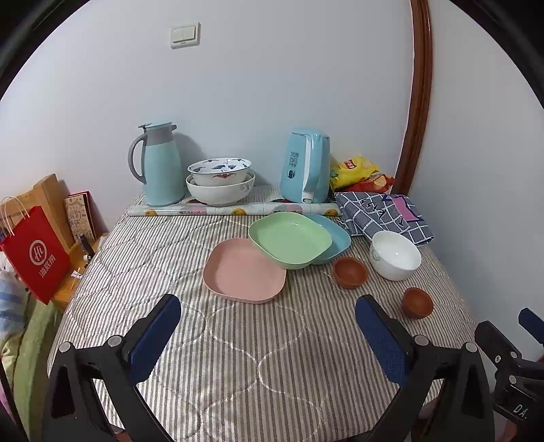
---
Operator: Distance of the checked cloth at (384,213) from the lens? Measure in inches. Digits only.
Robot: 20.3
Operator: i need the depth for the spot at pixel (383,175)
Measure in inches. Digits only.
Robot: 21.8
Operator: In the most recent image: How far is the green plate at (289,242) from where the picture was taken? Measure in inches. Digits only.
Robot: 16.3
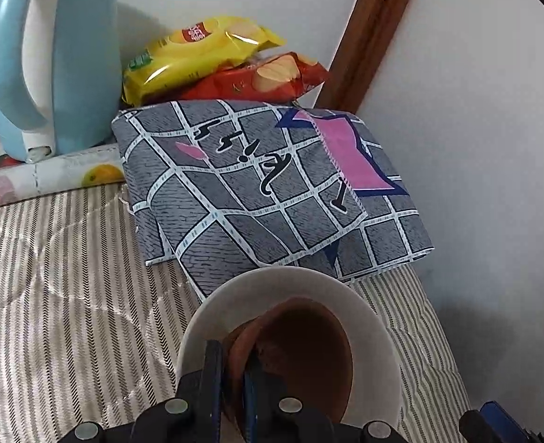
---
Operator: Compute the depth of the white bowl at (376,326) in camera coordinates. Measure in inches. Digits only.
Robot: 6.0
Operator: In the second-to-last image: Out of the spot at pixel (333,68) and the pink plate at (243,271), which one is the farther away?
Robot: spot at pixel (333,68)
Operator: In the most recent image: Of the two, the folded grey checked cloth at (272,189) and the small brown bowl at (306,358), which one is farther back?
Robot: folded grey checked cloth
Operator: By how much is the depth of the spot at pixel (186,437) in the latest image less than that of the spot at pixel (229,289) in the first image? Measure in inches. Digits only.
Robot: 11.8
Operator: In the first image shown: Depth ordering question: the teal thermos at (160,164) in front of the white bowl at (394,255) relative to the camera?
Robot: no
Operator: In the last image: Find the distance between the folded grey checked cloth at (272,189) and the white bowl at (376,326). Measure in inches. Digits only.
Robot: 5.2
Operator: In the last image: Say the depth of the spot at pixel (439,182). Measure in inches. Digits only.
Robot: 14.6
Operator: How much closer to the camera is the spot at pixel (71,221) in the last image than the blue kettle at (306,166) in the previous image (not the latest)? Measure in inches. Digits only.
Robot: 12.7
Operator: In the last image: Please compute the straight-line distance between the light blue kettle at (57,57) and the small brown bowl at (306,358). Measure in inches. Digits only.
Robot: 11.1
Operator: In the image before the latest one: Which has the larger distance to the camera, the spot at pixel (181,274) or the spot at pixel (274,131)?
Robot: spot at pixel (274,131)
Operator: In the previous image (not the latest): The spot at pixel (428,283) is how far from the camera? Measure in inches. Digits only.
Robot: 14.8
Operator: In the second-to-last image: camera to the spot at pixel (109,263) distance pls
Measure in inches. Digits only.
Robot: 14.8
